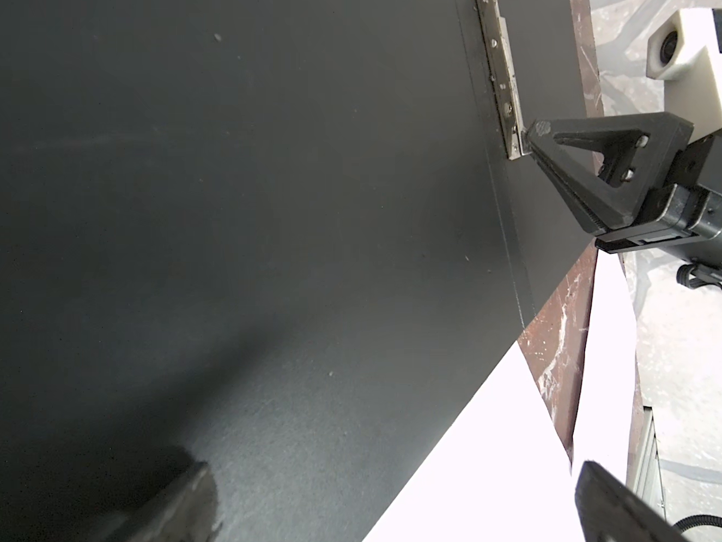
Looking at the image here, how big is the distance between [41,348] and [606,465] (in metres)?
0.463

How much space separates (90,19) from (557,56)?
14.56 inches

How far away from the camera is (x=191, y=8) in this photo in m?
0.107

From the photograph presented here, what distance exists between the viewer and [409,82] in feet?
0.564

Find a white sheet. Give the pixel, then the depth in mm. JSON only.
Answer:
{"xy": [466, 486], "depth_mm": 186}

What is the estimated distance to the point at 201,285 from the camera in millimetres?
104

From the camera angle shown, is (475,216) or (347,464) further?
(475,216)

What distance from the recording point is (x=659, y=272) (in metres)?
0.507

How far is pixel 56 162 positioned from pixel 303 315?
71 mm

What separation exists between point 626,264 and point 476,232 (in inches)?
18.49

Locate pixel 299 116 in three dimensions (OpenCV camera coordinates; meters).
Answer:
(-0.020, -0.049, 0.128)

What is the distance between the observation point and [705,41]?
0.207 metres

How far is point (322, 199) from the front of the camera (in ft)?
0.437

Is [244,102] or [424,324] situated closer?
[244,102]

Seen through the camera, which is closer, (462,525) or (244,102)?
(244,102)

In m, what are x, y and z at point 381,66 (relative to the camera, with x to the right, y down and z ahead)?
(0.010, -0.083, 0.159)

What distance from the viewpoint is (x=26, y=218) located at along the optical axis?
82mm

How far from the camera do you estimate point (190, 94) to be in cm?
10.5
